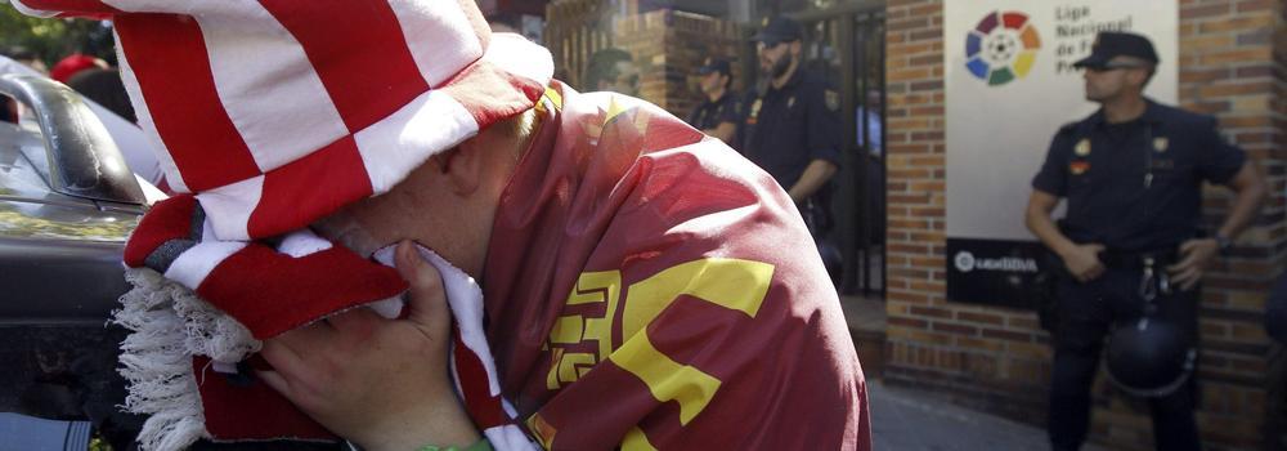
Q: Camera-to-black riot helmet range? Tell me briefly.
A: Estimated at 4.65 metres.
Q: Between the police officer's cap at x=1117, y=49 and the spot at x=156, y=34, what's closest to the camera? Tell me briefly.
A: It's the spot at x=156, y=34.
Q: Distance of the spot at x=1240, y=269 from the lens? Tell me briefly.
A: Close to 4.92 metres.
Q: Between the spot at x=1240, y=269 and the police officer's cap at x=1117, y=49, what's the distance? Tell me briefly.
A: I'd say 0.84 metres.
